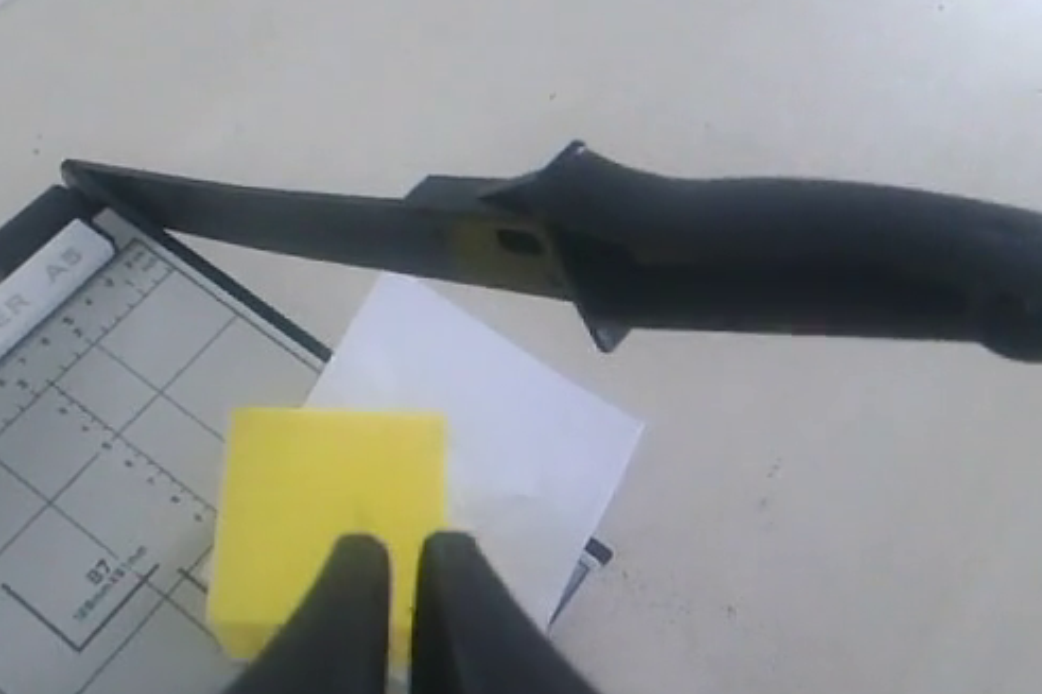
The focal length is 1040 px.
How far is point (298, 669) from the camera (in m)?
0.084
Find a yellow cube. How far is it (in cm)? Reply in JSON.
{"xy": [313, 474], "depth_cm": 28.3}
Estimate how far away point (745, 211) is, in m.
0.184
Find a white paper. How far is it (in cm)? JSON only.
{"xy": [537, 450], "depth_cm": 34.8}
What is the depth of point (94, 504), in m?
0.341
